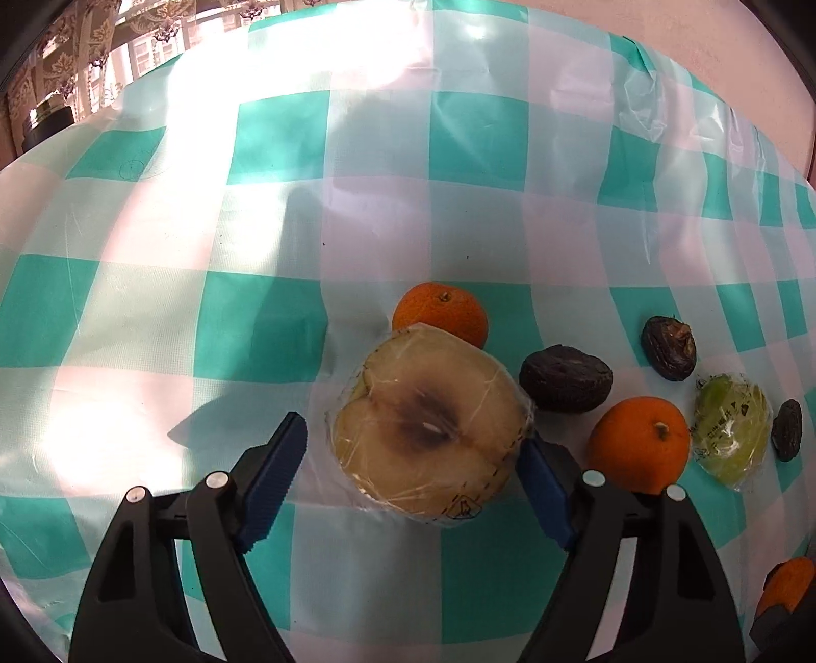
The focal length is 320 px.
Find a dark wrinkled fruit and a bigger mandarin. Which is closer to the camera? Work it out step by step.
Dark wrinkled fruit: pixel (562, 378), depth ≈ 10.5 cm
Bigger mandarin: pixel (452, 309), depth ≈ 12.6 cm
Depths: 10.5 < 12.6
Closer to the camera: dark wrinkled fruit
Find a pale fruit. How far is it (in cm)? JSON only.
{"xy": [434, 419], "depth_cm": 9.4}
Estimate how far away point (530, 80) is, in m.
0.123
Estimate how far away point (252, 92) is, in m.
0.124
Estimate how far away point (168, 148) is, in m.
0.124
